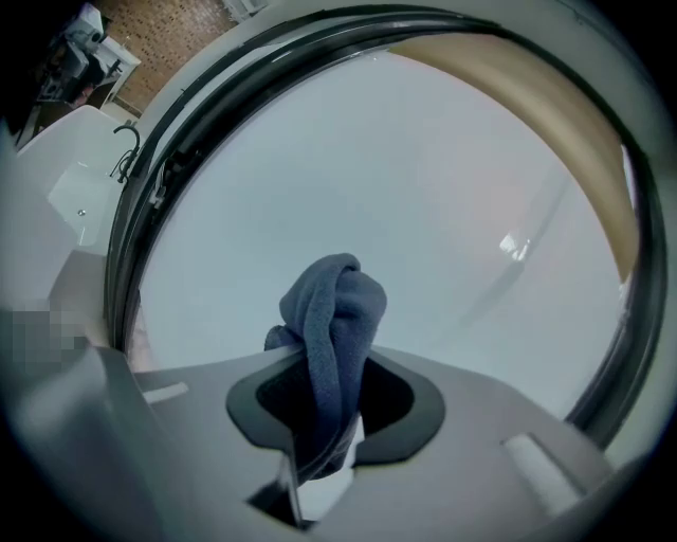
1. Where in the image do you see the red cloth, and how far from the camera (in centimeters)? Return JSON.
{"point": null, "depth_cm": null}
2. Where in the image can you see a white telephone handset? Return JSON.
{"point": null}
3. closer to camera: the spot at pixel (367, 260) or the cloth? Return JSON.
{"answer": "cloth"}
